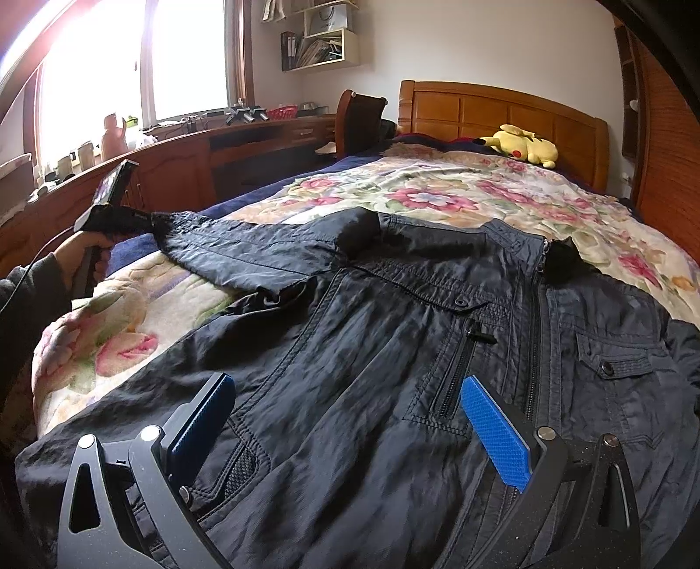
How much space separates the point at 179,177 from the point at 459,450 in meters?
1.203

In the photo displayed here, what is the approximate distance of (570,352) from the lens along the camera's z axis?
174 mm

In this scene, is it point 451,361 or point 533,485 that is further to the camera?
point 451,361

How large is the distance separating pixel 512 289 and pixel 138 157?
115.8 centimetres

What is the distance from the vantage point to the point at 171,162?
0.804 metres

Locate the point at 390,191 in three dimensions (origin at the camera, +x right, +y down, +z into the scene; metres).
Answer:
(0.100, -0.249, 0.599)

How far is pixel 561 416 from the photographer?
128 millimetres

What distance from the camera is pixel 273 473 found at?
11.5 cm

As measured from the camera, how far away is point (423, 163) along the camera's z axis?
1.036 meters

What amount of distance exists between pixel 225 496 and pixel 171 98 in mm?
1846

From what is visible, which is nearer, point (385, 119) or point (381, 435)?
point (381, 435)

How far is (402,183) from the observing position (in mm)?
683

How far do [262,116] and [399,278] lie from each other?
5.242ft

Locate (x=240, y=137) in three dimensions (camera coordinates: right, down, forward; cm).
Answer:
(-53.5, -79.8, 110.0)

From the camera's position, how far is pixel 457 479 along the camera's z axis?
0.107 metres

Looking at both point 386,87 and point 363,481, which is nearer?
point 363,481

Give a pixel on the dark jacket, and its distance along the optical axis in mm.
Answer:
(393, 350), 186 mm

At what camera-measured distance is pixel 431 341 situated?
0.638 ft
